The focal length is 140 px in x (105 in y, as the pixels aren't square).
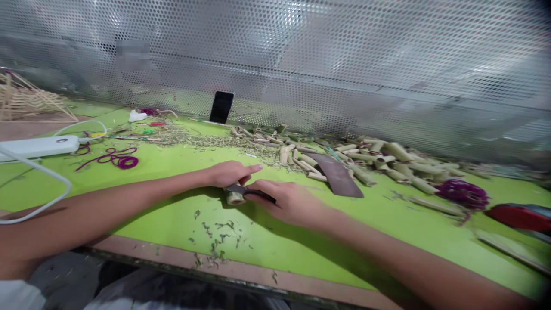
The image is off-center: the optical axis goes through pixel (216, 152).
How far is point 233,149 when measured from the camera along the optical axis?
1.437 ft

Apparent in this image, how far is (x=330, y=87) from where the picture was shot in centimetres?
45.6

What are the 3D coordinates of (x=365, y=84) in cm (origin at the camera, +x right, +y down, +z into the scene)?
(47.1, -28.6, 43.2)

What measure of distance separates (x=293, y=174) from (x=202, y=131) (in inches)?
14.18

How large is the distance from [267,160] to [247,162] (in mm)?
67

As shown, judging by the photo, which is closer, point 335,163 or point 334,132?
point 335,163

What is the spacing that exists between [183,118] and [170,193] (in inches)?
19.43

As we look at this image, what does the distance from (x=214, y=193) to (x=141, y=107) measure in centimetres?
63.2

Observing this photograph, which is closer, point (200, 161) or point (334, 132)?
point (200, 161)

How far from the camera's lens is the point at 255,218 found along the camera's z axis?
24.8cm

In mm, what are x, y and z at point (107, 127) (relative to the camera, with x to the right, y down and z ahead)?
(-352, -111, 445)

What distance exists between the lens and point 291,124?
591 mm

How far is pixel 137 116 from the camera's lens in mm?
509

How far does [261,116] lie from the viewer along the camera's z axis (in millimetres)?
582

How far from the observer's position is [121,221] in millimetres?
188

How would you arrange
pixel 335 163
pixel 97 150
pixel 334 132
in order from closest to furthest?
pixel 97 150, pixel 335 163, pixel 334 132

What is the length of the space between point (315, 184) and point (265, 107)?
1.344 feet

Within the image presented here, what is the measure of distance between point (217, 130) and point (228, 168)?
0.324 metres

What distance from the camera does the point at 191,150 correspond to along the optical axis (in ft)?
1.351

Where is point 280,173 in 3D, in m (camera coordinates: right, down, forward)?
(0.180, 0.075, 0.380)

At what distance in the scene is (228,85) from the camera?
0.507 metres

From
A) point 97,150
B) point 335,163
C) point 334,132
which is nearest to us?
point 97,150
